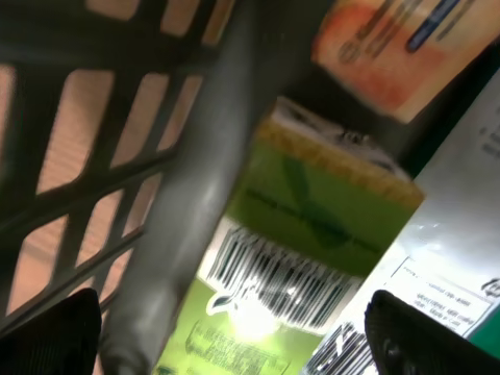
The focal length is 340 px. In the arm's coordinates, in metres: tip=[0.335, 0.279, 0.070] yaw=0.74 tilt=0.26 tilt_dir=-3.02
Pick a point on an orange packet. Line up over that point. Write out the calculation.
Orange packet: pixel (395, 46)
Where the gripper would land: (226, 307)
Offset right in the image ≈ 0.034 m
Offset up in the image ≈ 0.067 m
Image right, in the arm's axes = (cos(yaw), sin(yaw)) = (cos(0.74), sin(0.74)) = (0.738, 0.674)
Image up, in the arm's axes = (-sin(yaw), cos(yaw)) = (-0.674, 0.738)
Move = offset right × image right + offset up × image up = 0.034 × (0.738, 0.674) + 0.067 × (-0.674, 0.738) = (-0.020, 0.072) m
Goal = tip + move = (0.335, 0.279) + (-0.020, 0.072) = (0.315, 0.351) m
Length of the move = √((-0.020)² + 0.072²) = 0.075 m
Lined up before the move (within 0.02 m)? 0.075 ≥ 0.02, so no
